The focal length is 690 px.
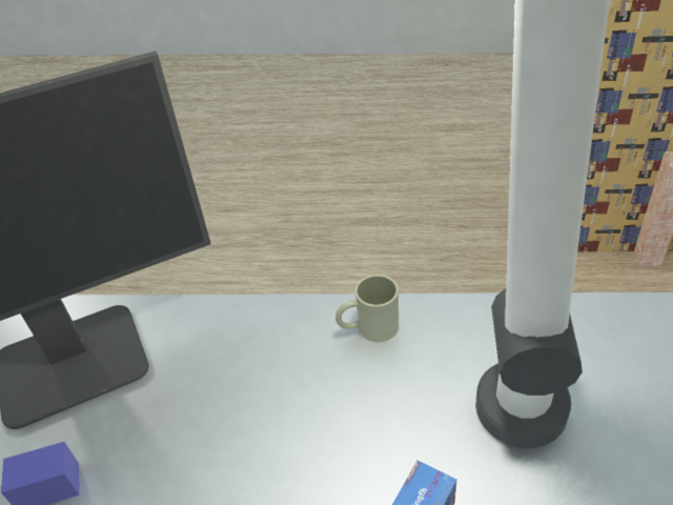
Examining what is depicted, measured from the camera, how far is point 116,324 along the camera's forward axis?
1.151m

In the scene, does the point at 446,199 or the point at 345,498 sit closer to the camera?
the point at 345,498

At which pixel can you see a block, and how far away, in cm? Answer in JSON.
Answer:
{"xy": [40, 476], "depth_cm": 90.6}

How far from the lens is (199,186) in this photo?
9.382 feet

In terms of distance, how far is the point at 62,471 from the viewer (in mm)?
908

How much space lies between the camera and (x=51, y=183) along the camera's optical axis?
2.955ft

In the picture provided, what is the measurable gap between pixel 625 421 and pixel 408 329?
0.346 metres

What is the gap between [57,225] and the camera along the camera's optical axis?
0.942 m

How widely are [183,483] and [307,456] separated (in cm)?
17.1

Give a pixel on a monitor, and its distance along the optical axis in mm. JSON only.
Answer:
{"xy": [52, 225], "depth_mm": 939}

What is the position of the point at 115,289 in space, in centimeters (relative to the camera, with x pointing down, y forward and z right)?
(13.2, 246.5, -78.0)

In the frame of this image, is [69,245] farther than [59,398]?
No

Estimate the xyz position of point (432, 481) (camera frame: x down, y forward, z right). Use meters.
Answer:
(0.282, 0.847, 0.119)

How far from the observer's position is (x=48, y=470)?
0.911 metres

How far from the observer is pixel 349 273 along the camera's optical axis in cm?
243.3

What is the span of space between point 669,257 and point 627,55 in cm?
82.0

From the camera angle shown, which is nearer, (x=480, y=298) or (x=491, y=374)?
(x=491, y=374)

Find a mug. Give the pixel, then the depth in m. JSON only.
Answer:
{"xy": [370, 316], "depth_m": 1.051}

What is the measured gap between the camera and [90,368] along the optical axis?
108.8 centimetres

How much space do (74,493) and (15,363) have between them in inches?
10.74
